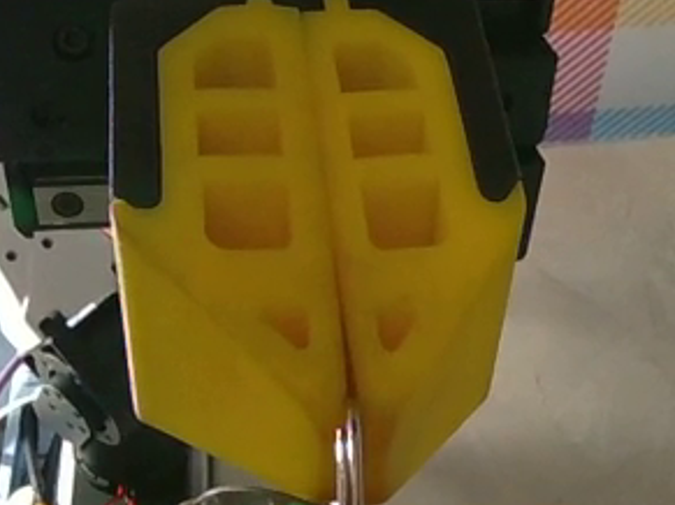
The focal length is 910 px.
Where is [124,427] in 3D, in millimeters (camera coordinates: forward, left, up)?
(457, 106, -87)

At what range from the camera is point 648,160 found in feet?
2.481

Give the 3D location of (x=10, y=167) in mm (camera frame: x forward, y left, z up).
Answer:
(164, 59, 15)

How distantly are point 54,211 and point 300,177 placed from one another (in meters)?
0.080

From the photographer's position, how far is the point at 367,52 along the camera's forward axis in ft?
0.405

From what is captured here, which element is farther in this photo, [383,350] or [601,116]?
[601,116]

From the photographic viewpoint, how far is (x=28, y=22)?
0.463 ft

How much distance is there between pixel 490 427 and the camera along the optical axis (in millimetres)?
583

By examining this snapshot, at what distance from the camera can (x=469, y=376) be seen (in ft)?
0.362

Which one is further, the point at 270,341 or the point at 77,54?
the point at 77,54

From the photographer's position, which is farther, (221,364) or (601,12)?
(601,12)

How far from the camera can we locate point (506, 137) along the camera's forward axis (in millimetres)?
117

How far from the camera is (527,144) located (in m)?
0.172

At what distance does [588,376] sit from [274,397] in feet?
1.786

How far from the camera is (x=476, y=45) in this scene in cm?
12.5

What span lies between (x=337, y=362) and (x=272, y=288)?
1.1 cm

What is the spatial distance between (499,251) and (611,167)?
681 millimetres
